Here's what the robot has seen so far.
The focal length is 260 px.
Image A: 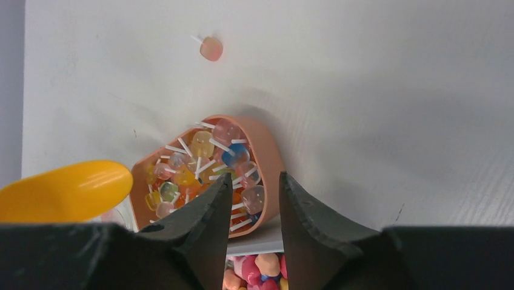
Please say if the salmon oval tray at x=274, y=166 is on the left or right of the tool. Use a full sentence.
To center on the salmon oval tray at x=274, y=166, the arm must translate right.

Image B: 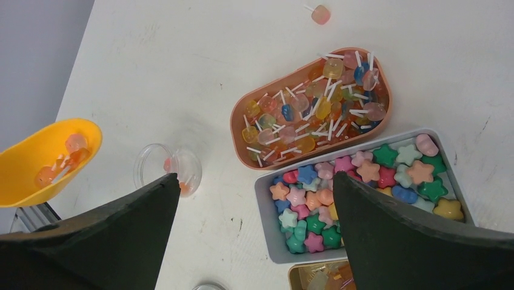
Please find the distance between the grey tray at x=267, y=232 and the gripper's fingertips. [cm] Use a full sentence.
Measured from the fingertips, the grey tray at x=267, y=232 is 16.0cm away.

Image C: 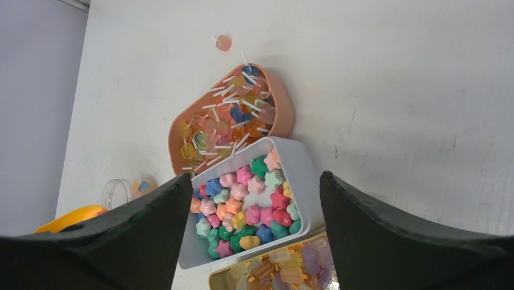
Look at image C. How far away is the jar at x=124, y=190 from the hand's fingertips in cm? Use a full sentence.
From the end effector fingertips to the jar at x=124, y=190 it is 36.9cm.

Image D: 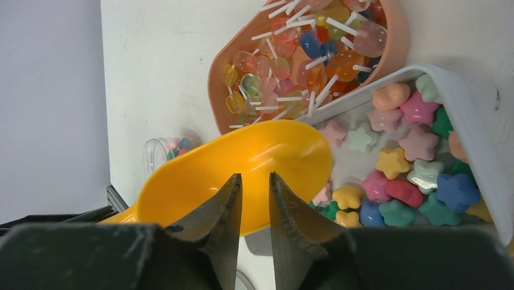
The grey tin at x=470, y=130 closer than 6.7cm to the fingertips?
no

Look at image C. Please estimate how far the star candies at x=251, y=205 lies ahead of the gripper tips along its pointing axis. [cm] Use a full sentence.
The forward distance from the fingertips along the gripper's axis to the star candies at x=251, y=205 is 6.8cm.

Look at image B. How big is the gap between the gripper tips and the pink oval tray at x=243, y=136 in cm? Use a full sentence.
The pink oval tray at x=243, y=136 sits 20.4cm from the gripper's fingertips.

